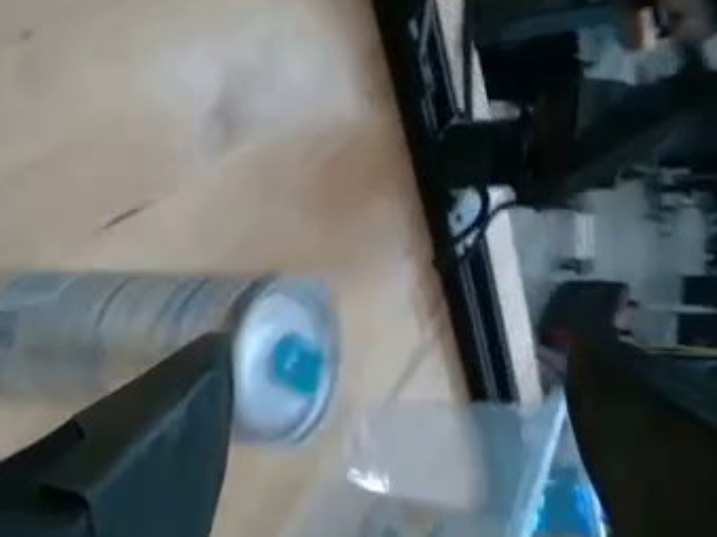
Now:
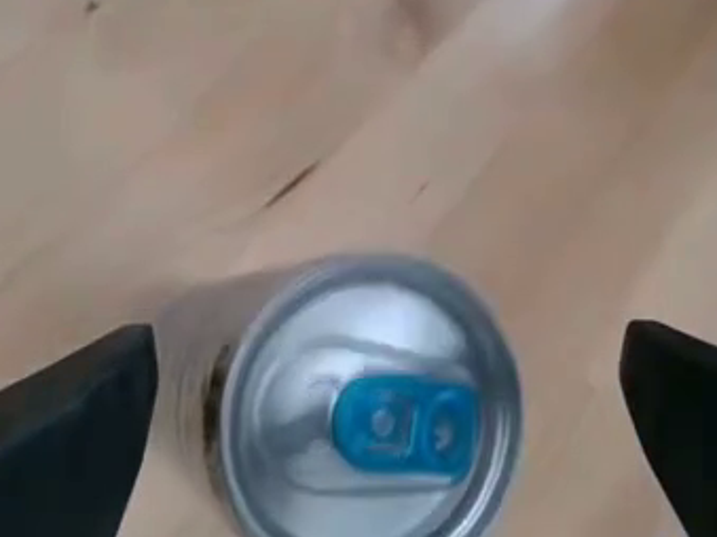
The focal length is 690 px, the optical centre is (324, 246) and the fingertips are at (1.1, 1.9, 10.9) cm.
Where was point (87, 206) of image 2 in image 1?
out of view
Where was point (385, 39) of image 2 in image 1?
[205, 132]
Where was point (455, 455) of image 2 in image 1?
[311, 385]
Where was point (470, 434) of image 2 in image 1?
[316, 377]
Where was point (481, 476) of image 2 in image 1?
[315, 398]
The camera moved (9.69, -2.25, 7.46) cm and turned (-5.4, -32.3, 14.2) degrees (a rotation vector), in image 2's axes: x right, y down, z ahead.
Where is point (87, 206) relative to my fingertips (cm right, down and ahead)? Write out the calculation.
Match in image 1: out of view, so can't triangulate
Estimated depth ≈ 21.4 cm
Right of the camera = (x - centre x) × depth / focal length = (87 - 324) × 21.4 / 690 = -7.4 cm
Down from the camera = (y - centre y) × depth / focal length = (206 - 246) × 21.4 / 690 = -1.2 cm
From the fingertips = (right, down, depth) - fingertips = (-7.4, -1.2, 21.4) - (1.1, 1.9, 10.9) = (-8.5, -3.1, 10.5) cm
If I closed now, would that point be between the fingertips? no
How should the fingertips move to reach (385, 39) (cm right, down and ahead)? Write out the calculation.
Match in image 1: (205, 132)
Lens distortion: small
Without the rotation = (205, 132) rotated by (5.4, 32.3, -14.2) degrees = (571, 39)
Disparity in x = 571 - 385 = 186 px
Pixels from centre = 571 - 324 = 247 px
Depth = (focal length × move right - pixels from centre × move ahead) / disparity = (690 × 9.69 - 247 × 7.46) / 186 = (6686.1 - 1842.62) / 186 = 4843.48 / 186 = 26.0 cm
Right of the camera = (x - centre x) × depth / focal length = (385 - 324) × 26.0 / 690 = 2.3 cm
Down from the camera = (y - centre y) × depth / focal length = (39 - 246) × 26.0 / 690 = -7.8 cm
From the fingertips = (right, down, depth) - fingertips = (2.3, -7.8, 26.0) - (1.1, 1.9, 10.9) = (1.2, -9.7, 15.1) cm
If I closed now, would that point be between the fingertips? no
